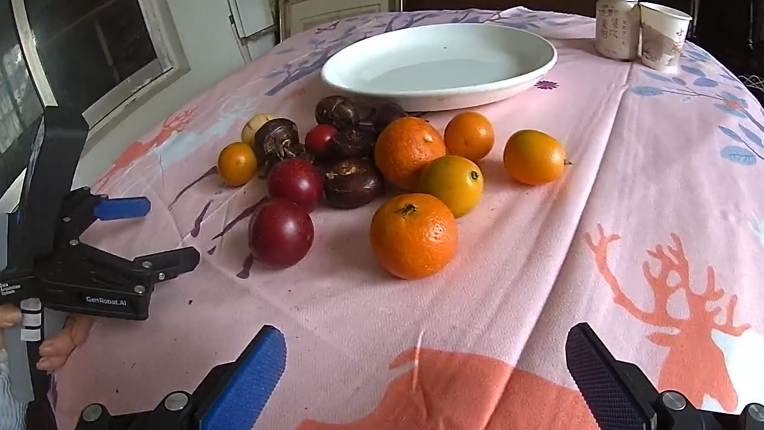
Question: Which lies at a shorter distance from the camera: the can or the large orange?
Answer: large orange

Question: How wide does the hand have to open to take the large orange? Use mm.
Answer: 43

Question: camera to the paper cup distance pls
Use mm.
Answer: 307

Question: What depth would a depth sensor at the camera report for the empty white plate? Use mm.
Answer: 372

